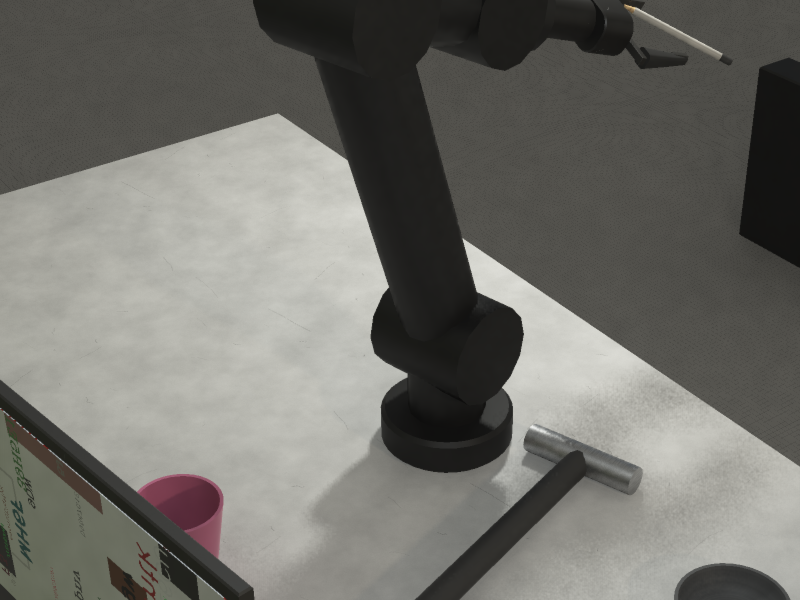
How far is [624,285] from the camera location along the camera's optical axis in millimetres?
3436

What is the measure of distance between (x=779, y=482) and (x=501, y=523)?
0.886 feet

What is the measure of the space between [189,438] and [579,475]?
37.0 cm

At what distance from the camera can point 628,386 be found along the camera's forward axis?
1.485 m

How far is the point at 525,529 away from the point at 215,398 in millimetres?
361

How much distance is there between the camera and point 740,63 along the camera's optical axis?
4494 millimetres

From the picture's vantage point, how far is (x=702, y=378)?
10.242ft

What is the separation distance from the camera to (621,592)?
123.9 centimetres

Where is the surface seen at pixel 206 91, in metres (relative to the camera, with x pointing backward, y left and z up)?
(-4.376, 0.564, 0.607)

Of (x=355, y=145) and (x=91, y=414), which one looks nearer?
(x=355, y=145)

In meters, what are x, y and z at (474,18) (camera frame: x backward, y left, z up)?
(-1.243, -0.062, 0.233)

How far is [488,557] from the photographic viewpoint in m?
1.247

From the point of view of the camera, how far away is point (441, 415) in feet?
4.487

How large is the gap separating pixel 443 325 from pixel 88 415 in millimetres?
383

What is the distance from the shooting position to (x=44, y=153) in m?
4.049

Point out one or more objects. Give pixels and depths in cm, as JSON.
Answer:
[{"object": "pen", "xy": [679, 35], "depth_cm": 146.3}]

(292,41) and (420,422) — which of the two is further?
(420,422)

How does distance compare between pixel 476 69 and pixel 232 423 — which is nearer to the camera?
pixel 232 423
